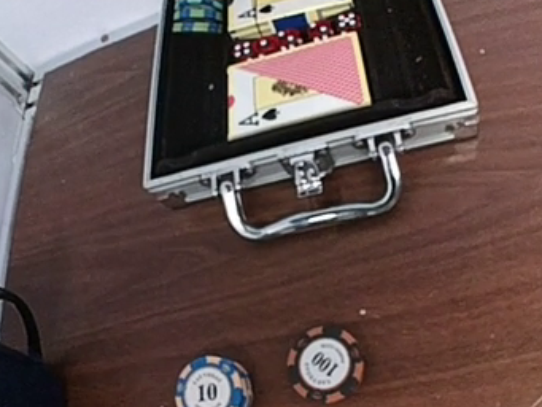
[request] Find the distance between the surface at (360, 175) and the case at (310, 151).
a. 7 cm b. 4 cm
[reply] b.
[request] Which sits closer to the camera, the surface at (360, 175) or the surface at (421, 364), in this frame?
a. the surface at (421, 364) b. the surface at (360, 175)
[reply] a.
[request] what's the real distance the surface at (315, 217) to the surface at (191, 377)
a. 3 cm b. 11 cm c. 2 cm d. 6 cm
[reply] b.
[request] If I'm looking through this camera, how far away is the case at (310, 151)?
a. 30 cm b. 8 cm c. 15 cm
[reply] a.
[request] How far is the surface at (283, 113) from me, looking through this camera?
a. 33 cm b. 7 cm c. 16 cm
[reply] a.
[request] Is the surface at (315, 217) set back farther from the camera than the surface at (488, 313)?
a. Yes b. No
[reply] a.
